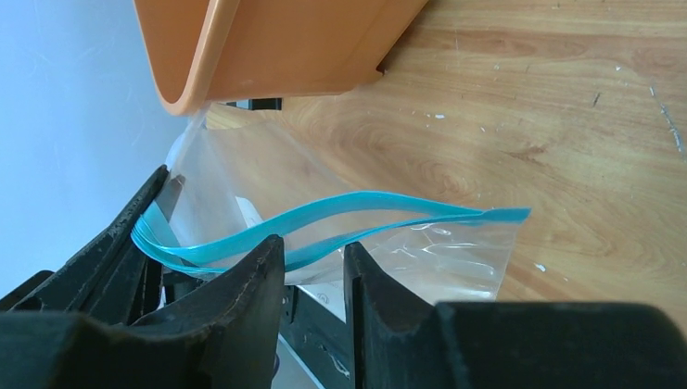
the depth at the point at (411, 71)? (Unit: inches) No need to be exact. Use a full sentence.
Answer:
The point at (411, 71) sits 12 inches from the camera.
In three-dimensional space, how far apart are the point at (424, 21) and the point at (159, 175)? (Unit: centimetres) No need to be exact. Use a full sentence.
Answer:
The vector from the point at (424, 21) to the point at (159, 175) has a length of 22 centimetres.
